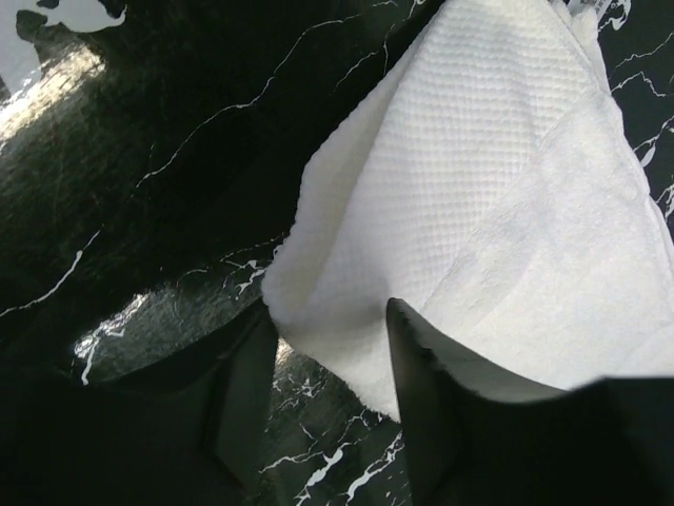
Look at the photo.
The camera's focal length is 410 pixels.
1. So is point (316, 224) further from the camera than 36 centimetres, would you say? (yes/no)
No
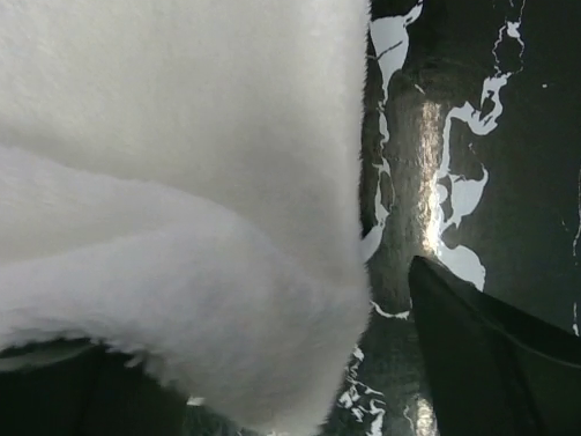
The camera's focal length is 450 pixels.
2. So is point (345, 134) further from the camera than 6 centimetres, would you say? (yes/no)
Yes
